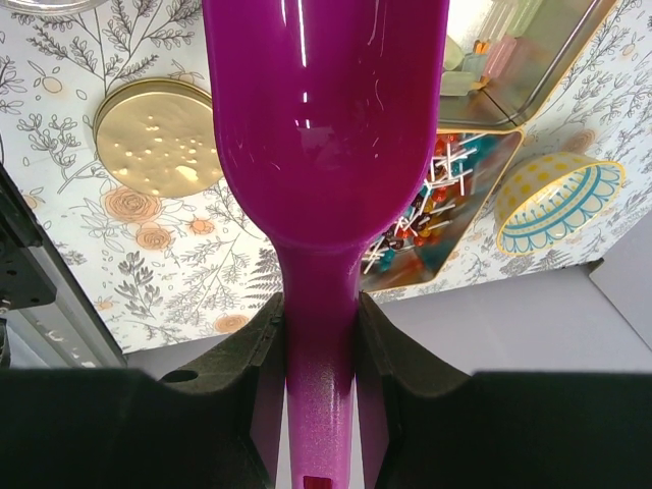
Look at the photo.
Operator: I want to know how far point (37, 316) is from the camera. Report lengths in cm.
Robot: Around 36.4 centimetres
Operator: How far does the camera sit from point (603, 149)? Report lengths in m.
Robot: Around 0.407 metres
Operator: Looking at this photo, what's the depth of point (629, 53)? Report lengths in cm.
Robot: Around 31.5 centimetres
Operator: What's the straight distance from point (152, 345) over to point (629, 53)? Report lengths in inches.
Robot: Around 21.1 inches
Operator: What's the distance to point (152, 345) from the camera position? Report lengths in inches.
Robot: Around 18.1 inches
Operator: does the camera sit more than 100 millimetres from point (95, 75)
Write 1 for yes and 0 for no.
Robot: 1
